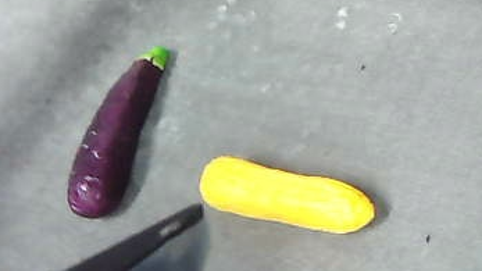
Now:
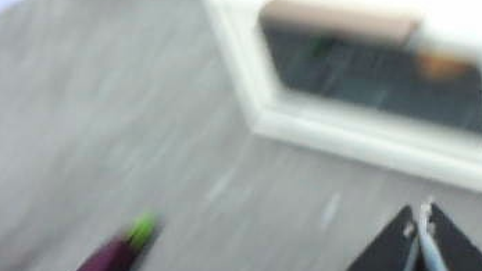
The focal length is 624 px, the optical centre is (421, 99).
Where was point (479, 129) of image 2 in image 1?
out of view
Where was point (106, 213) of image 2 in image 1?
[117, 48]
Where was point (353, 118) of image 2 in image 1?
out of view
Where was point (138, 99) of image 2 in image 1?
out of view
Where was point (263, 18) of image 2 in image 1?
out of view
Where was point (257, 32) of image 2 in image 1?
out of view
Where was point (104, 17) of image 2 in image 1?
out of view
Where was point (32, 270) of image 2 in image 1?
[59, 110]
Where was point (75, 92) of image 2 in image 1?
out of view
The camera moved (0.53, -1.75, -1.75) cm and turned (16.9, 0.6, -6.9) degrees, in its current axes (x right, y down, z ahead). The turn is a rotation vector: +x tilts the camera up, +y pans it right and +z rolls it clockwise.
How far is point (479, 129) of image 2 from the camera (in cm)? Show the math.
Match in image 1: out of view, so can't triangulate
Depth by eye: about 50.0 cm
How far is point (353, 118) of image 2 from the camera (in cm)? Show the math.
Match in image 1: out of view, so can't triangulate
Depth by eye: about 56.4 cm
